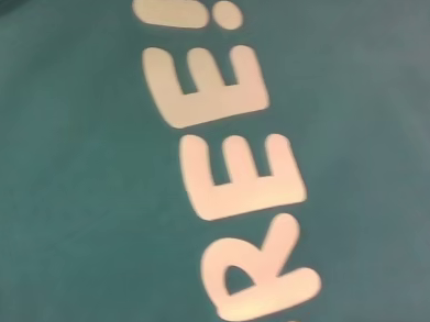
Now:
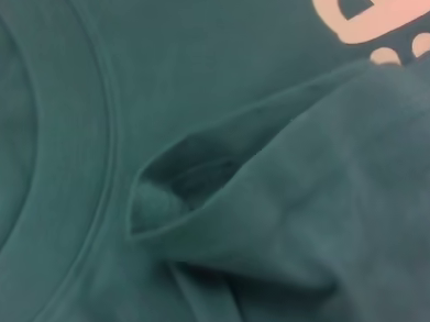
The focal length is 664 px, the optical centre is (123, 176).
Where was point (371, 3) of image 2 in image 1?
[253, 283]
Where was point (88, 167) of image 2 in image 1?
out of view
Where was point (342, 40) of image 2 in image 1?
[220, 315]
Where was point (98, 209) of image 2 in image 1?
out of view
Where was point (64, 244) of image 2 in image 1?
out of view
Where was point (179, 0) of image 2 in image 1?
[78, 241]
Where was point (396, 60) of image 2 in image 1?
out of view
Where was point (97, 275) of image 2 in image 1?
out of view
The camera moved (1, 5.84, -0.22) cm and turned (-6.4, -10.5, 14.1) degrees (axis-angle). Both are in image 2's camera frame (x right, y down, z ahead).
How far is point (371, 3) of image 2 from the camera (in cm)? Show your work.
In image 1: (253, 283)
Lens distortion: small
Without the rotation = (253, 283) rotated by (6.4, 10.5, -14.1) degrees = (397, 161)
Parallax in y = 161 - 3 = 158 px
Pixels from centre = 161 - 176 = -15 px
Depth = (focal length * move down - pixels from centre * move ahead) / parallax = (664 * 5.84 - (-15) * (-0.22)) / 158 = (3877.76 - 3.3) / 158 = 3874.46 / 158 = 24.5 cm
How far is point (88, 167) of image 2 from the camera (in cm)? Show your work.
In image 1: out of view, so can't triangulate
Estimated depth ~ 22.2 cm
